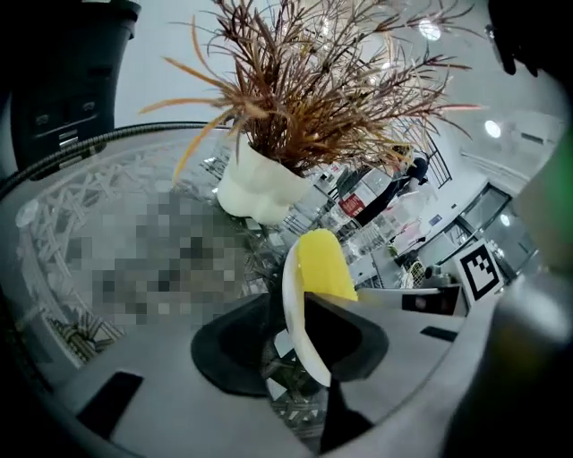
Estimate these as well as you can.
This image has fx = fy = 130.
Pixel (x=359, y=286) vs the white vase near (x=256, y=189): is the first one farther from the camera?
Answer: yes
please estimate depth for pixel (x=184, y=242)
(in metres) Roughly is fine. Answer in a sentence.
Answer: The camera is 0.11 meters from pixel (x=184, y=242).
Need to know how much deeper pixel (x=212, y=201) is than the corn near (x=322, y=264). (in metres) Roughly is fine. Tell me briefly.
Answer: by 0.05 meters
What's the camera's distance to pixel (x=268, y=227) in metres? Roughly is fine. Answer in a sentence.
Answer: I'd say 0.20 meters.
